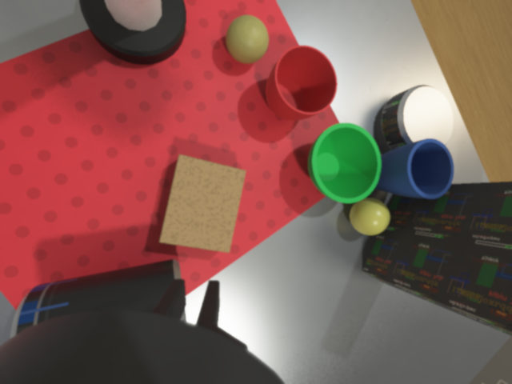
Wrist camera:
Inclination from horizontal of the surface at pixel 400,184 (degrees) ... 85
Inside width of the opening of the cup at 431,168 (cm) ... 5.3
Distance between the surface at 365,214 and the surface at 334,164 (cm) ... 6.7
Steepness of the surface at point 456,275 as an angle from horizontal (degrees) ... 90
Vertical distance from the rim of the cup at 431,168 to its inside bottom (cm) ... 7.0
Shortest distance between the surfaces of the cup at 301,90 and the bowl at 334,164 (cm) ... 1.7
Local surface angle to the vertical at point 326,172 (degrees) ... 90
